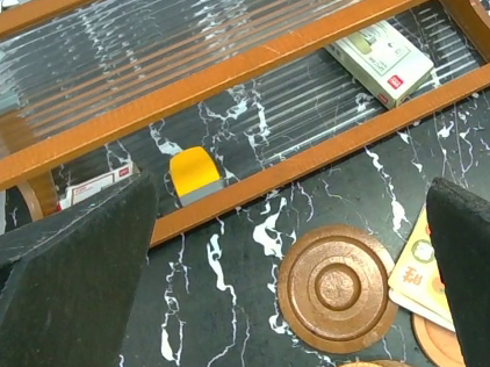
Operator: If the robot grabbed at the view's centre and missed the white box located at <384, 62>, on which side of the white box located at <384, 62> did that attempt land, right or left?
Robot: left
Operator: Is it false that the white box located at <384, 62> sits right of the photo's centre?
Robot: no
